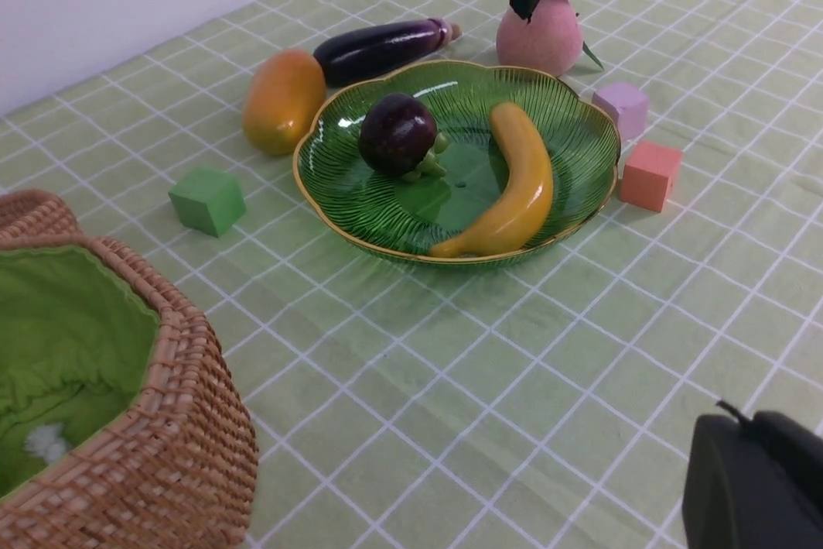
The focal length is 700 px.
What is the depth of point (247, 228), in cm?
54.4
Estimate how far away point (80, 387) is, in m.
0.394
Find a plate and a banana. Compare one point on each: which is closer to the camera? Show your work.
Plate: pixel (393, 215), depth ≈ 53.4 cm
Banana: pixel (507, 225), depth ≈ 48.2 cm
Compare the depths: 48.2 < 53.4
Closer to the camera: banana
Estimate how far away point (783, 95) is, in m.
0.657
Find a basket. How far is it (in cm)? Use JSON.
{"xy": [145, 494], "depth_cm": 28.4}
